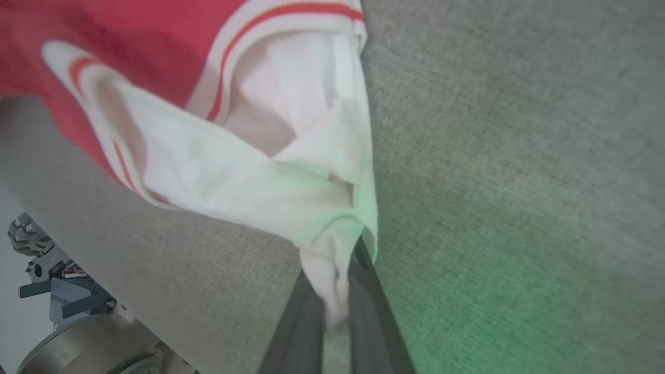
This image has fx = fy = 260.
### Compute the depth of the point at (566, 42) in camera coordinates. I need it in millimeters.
Around 77 millimeters.

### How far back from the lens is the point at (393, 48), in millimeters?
Around 88 millimeters.

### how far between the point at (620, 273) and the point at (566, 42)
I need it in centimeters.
Around 7.5 centimeters.

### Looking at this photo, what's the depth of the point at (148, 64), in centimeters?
Around 11.0 centimeters.

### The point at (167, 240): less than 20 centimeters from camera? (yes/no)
Yes.

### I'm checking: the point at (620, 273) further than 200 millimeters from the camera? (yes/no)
No.

